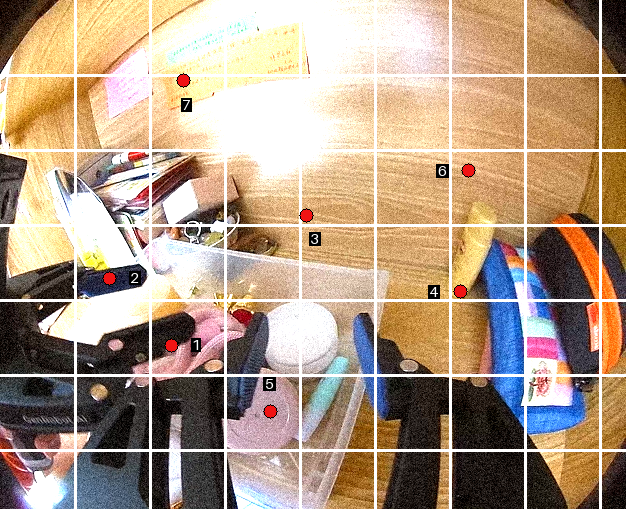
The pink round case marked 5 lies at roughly 0.13 meters from the camera.
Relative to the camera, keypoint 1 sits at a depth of 0.11 meters.
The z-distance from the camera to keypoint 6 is 0.19 meters.
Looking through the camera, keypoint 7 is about 0.21 meters away.
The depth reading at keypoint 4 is 0.22 meters.
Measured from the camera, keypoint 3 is 0.29 meters away.
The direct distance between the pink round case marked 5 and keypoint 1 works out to 0.07 meters.
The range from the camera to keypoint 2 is 0.13 meters.
